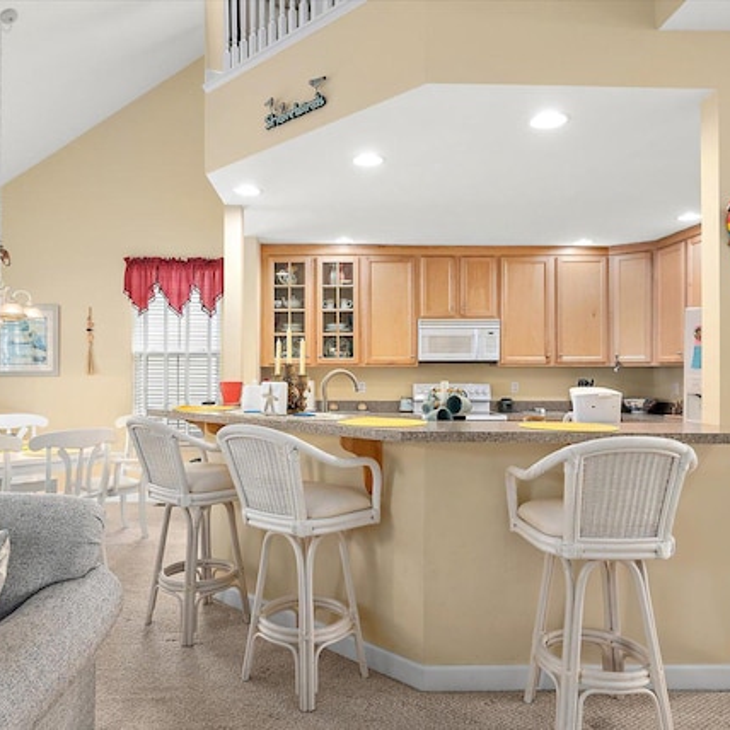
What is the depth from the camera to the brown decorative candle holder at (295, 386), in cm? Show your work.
Opposite edges: (290, 364), (298, 413)
Actual size across the view: about 24.8 cm
Size in pixels = sqrt((298 - 290)^2 + (413 - 364)^2) = 50 px
Focal length: about 650 px
Depth = focal length * actual size / size in pixels = 650 * 24.8 / 50 = 322.4 cm
